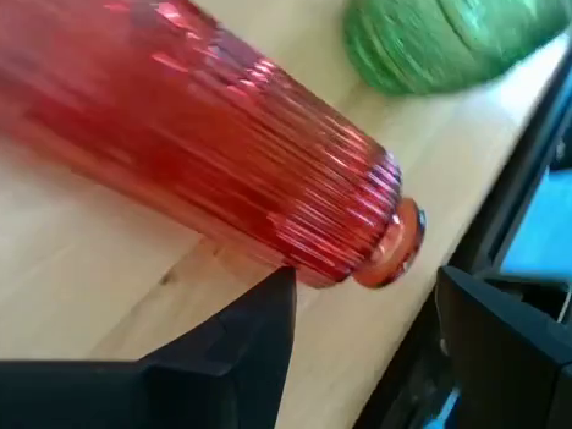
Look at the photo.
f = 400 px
**If the ribbed red vase at [106, 75] had been mistakenly moved to exactly where the ribbed green vase at [435, 39] is, which way would it need to go back in the image, right or left?**
left

**Would swinging the camera right bring the ribbed red vase at [106, 75] closer to the middle of the image?**
no

**If a sonar at the camera pinged, whose echo would come back first, the ribbed red vase at [106, 75] or the ribbed green vase at [435, 39]?**
the ribbed red vase

